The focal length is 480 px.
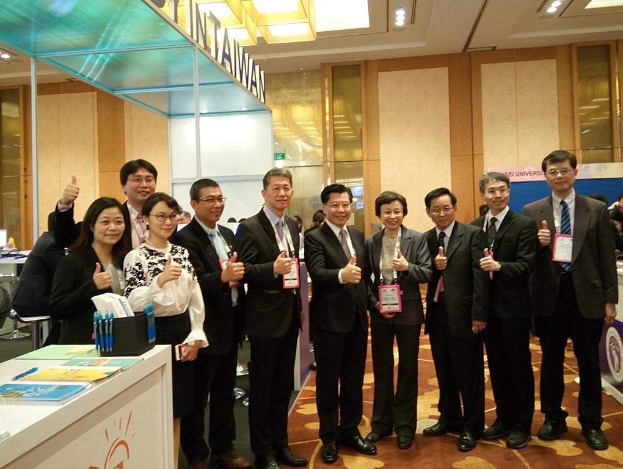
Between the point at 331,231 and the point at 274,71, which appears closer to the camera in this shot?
the point at 331,231

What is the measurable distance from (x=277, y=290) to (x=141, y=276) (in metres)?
0.72

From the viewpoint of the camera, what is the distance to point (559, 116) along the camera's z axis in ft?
28.9

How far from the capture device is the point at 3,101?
9797mm

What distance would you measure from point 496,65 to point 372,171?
301cm

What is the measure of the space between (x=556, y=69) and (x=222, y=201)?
8441 mm

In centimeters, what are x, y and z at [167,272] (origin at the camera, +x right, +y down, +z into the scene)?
(-60, 16, 199)

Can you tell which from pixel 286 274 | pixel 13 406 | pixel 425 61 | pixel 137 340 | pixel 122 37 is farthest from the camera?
pixel 425 61

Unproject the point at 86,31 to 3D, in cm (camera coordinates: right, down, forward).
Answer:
(-144, -130, 307)

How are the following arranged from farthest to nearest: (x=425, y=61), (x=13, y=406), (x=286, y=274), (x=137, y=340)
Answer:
(x=425, y=61), (x=286, y=274), (x=137, y=340), (x=13, y=406)

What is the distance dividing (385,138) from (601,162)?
3.84m

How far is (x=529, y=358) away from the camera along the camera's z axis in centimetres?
278

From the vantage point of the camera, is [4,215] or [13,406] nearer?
[13,406]

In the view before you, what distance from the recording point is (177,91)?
4484 mm

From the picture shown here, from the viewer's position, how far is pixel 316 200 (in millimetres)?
9648

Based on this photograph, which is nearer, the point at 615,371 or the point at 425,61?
the point at 615,371

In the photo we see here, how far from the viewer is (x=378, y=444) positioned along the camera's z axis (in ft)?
9.45

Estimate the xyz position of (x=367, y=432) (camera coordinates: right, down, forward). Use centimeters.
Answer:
(36, 129, 311)

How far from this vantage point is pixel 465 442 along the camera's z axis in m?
2.78

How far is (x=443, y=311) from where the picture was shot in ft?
9.32

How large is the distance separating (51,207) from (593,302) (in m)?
10.0

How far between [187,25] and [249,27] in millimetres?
2292

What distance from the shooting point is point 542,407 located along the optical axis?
2.95 m
